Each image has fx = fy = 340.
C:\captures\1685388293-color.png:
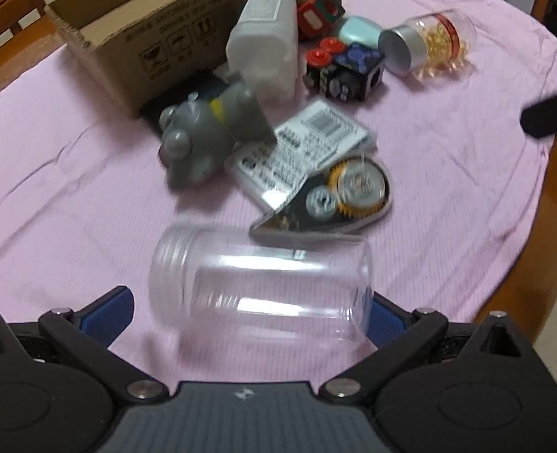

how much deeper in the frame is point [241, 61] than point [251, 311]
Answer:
6.7 cm
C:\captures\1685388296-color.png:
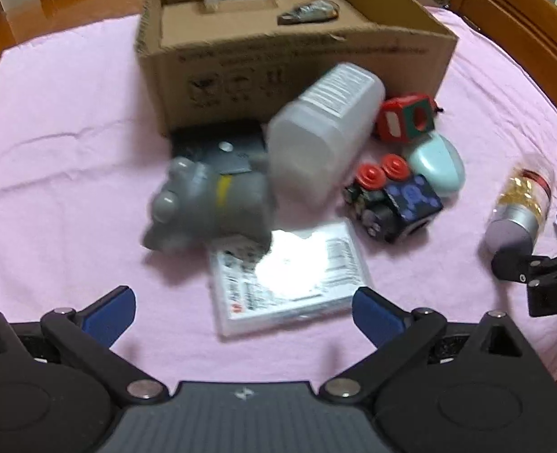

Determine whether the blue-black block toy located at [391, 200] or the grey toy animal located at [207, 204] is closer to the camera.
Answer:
the grey toy animal
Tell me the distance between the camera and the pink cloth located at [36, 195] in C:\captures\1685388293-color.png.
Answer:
21.6 cm
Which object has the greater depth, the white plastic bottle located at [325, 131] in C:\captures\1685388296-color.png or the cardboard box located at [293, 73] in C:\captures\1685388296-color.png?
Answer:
the cardboard box
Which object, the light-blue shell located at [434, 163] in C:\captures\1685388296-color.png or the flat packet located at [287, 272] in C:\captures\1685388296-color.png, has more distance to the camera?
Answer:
the light-blue shell
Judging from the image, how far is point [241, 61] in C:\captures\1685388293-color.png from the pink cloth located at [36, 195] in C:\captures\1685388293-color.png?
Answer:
19.0 cm
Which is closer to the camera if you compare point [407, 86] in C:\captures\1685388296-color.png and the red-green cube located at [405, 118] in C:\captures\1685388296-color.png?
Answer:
the red-green cube located at [405, 118] in C:\captures\1685388296-color.png
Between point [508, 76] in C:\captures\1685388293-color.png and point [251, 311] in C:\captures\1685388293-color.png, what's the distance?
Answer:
31.2 cm
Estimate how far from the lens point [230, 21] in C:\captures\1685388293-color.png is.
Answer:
23.7 cm
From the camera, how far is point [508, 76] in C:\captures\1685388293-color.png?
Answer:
24.3 cm
